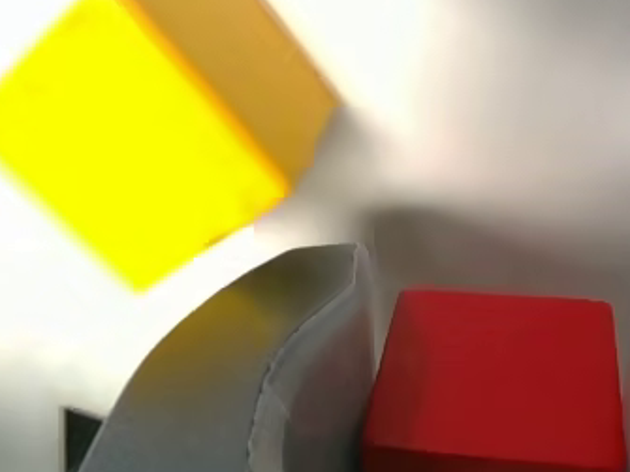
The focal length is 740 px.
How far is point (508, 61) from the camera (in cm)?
13.7
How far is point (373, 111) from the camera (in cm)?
14.8
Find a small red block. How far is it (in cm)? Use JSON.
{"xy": [493, 435], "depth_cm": 10.7}
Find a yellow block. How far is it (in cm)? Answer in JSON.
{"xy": [168, 111], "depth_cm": 11.1}
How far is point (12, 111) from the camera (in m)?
0.116
